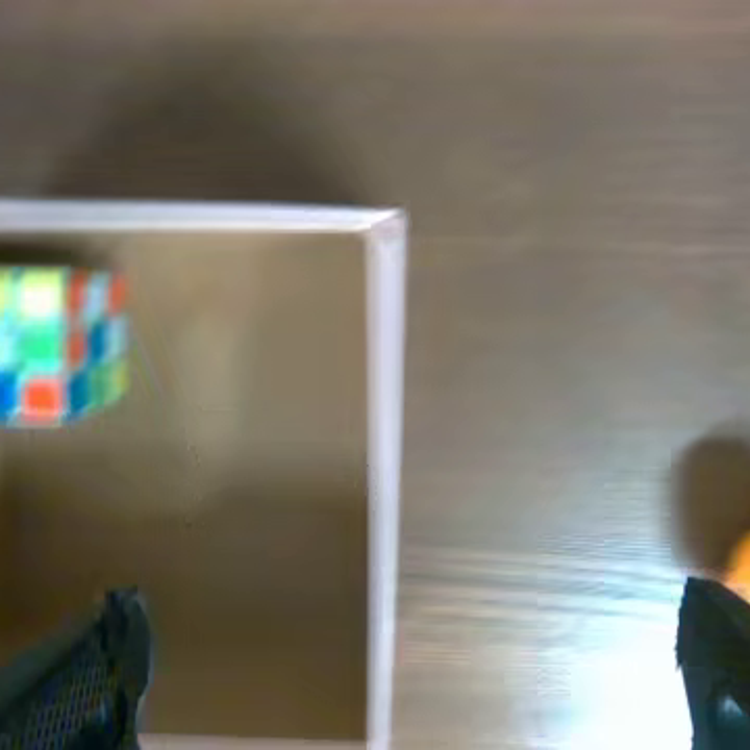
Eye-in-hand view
> Placing a thin print of this photo face down on a lightbox and looking down through the paper, which side would the container located at column 211, row 496 appear on: left or right?
[A] right
[B] left
A
> Turning the camera which way, left or right, would succeed in moving the container located at column 211, row 496 toward the centre of the frame?
[A] right
[B] left
B
